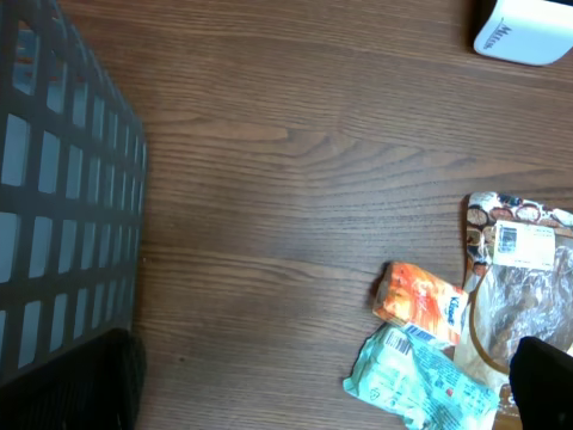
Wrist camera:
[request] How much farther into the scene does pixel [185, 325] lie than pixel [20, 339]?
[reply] 0.183 m
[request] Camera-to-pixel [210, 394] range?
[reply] 0.352 m
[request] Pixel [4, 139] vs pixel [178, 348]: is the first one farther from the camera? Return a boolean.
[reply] False
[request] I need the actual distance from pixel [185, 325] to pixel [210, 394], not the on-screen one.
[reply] 0.066 m
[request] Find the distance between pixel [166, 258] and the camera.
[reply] 0.361 m
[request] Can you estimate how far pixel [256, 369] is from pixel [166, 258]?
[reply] 0.129 m
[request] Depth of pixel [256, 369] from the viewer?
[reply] 0.353 m
